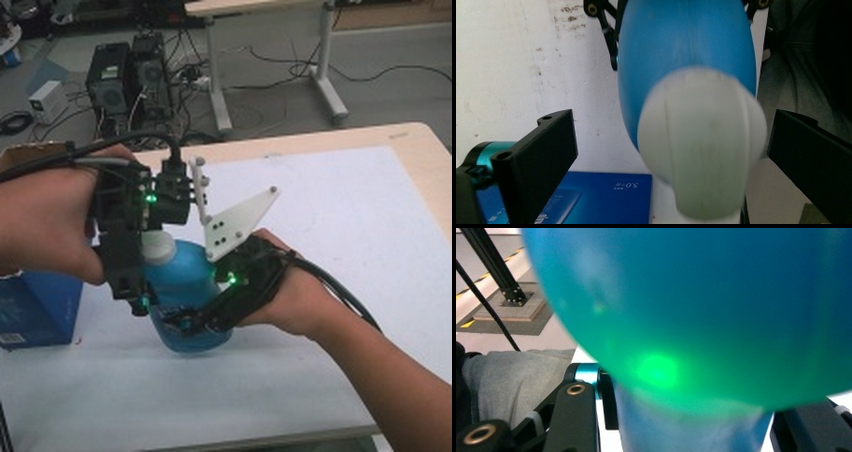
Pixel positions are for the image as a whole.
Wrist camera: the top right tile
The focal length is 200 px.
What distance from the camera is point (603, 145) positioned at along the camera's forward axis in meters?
0.302

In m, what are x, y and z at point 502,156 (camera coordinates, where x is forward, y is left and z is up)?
(0.061, 0.046, -0.013)

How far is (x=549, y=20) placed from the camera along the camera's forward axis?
0.253 m

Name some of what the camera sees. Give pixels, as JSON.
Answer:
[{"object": "white cap", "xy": [701, 140]}]

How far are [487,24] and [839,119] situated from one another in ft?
1.763

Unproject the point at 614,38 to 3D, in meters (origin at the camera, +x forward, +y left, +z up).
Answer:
(0.147, 0.029, 0.054)

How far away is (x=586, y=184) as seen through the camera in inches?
11.31

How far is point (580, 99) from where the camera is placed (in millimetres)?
282

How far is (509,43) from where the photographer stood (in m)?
0.264

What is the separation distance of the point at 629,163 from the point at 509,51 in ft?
0.735

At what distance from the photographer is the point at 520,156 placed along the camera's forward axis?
2.42 inches

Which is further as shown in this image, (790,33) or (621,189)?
(790,33)

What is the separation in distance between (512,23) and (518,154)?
272 mm

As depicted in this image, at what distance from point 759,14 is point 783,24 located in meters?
0.160

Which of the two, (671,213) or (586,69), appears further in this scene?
(671,213)

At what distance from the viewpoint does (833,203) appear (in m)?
0.067

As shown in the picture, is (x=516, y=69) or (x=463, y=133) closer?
(x=516, y=69)

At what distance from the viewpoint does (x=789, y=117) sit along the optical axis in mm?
87
